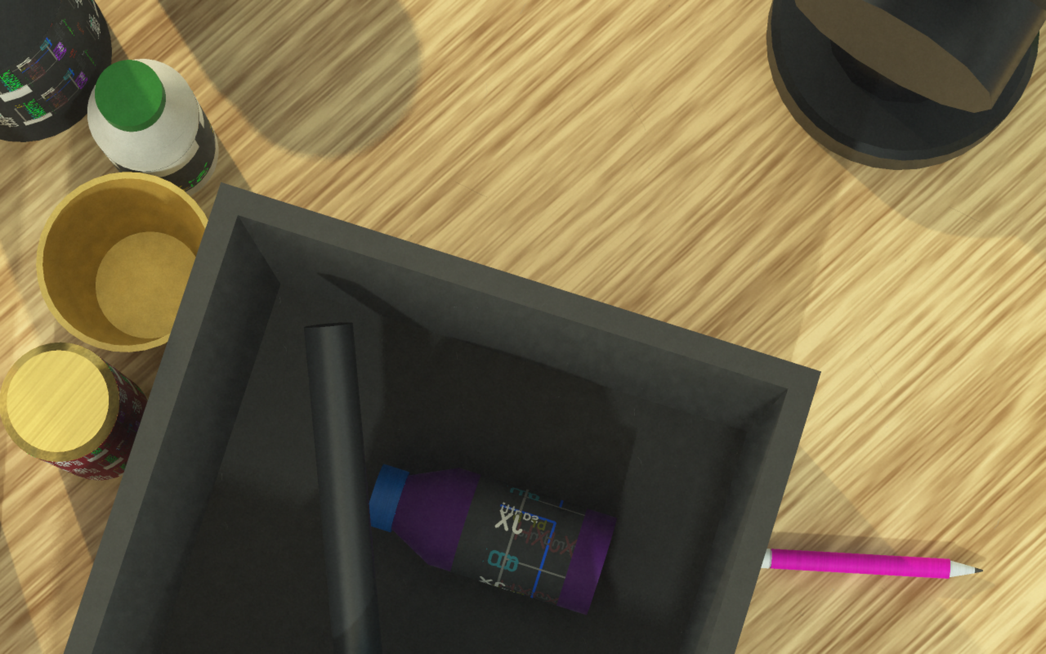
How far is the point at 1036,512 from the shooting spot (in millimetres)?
1412

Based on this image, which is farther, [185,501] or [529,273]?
[529,273]

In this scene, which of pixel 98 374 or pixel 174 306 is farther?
pixel 174 306

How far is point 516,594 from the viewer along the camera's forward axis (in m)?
1.404

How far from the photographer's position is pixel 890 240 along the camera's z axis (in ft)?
4.683

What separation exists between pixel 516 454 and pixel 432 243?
0.365ft

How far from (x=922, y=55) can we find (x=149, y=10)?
0.416 m

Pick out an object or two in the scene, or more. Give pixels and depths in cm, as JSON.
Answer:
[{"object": "bottle", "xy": [153, 123], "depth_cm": 129.8}, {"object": "can", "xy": [72, 410], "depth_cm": 128.3}]

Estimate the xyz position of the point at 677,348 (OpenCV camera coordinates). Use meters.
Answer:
(0.064, 0.009, 1.200)

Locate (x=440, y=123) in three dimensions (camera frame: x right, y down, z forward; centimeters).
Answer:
(-4.1, -10.0, 143.4)

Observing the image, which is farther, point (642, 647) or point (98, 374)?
point (642, 647)

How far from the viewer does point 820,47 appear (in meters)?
1.403

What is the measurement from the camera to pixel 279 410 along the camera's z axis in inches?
55.68

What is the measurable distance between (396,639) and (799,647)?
19.4 cm

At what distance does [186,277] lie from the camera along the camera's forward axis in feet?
4.662

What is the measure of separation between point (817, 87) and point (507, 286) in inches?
10.46

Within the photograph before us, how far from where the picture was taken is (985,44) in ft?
3.946

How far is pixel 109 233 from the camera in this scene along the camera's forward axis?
1407 mm
